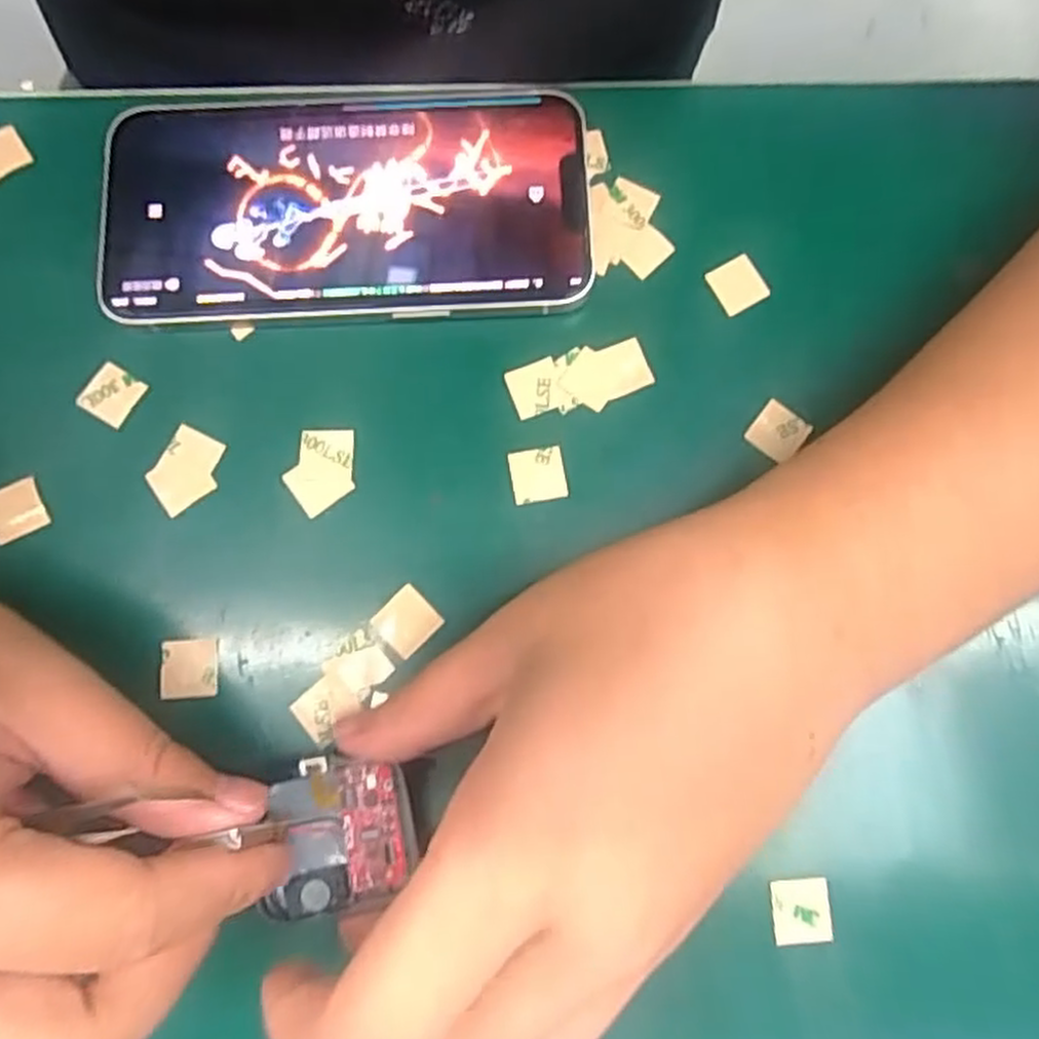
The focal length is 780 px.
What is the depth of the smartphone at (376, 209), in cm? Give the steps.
Edges: (103, 215), (587, 198)
Real size across the view ≈ 14.7 cm
Size in pixels = √((587 - 103)² + (215 - 198)²) = 484 px
Distance from the camera = focal length × real size / size in pixels = 780 × 14.7 / 484 = 23.7 cm
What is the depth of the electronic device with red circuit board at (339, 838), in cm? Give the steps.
Edges: (334, 754), (333, 915)
Real size across the view ≈ 4.2 cm
Size in pixels = √((334 - 333)² + (915 - 754)²) = 161 px
Distance from the camera = focal length × real size / size in pixels = 780 × 4.2 / 161 = 20.3 cm
